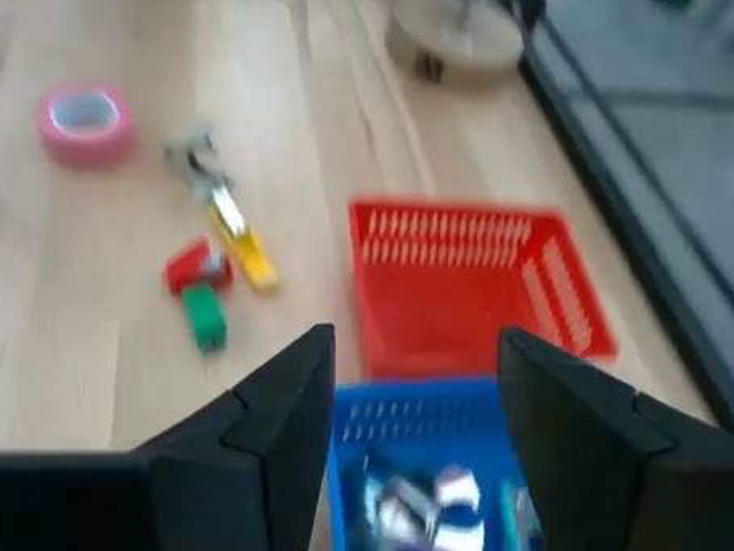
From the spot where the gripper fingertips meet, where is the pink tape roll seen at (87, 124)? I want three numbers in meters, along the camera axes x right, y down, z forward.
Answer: (-0.217, -0.117, 0.268)
